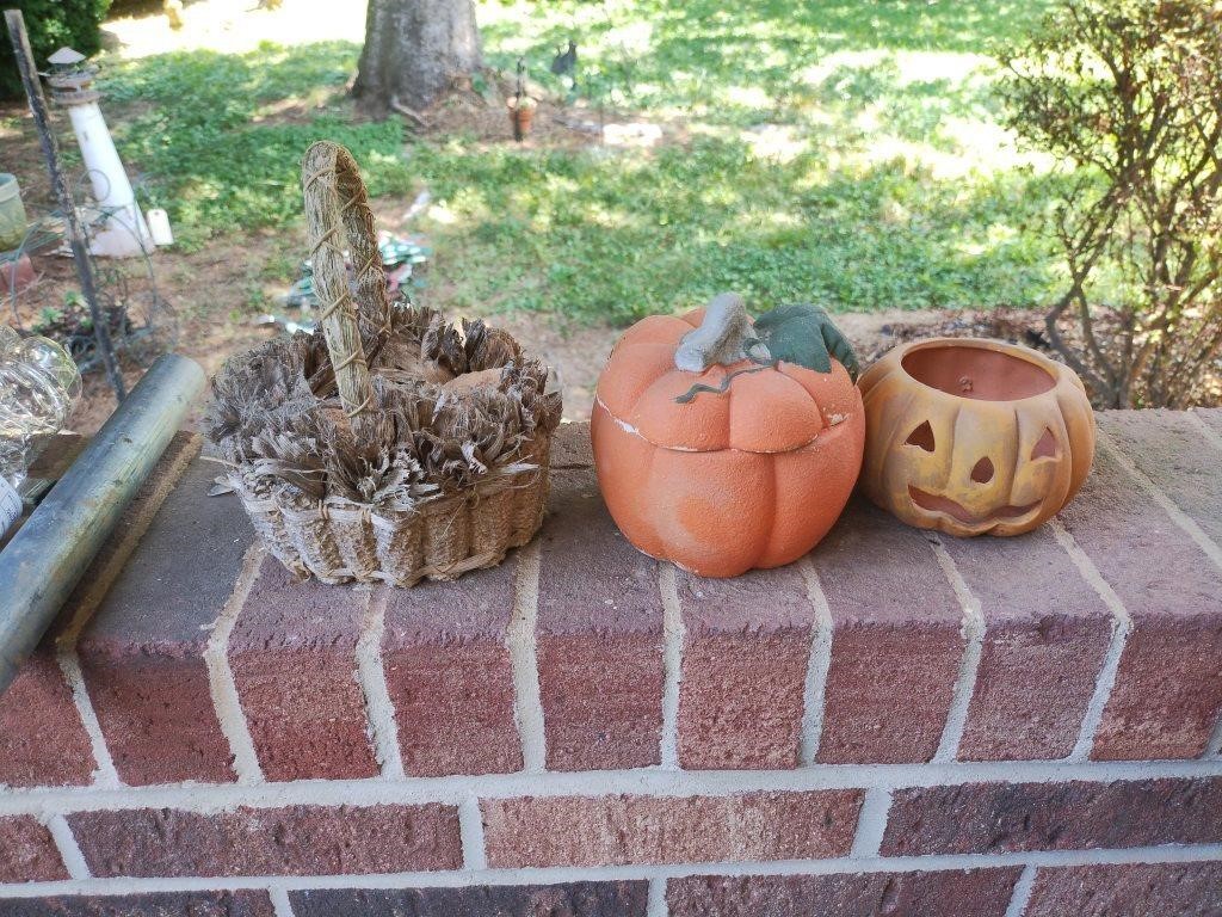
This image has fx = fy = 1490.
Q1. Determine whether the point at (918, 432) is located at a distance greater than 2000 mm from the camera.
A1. No

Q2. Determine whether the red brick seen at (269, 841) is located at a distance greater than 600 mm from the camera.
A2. Yes

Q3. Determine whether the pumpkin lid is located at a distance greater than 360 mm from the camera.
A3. Yes

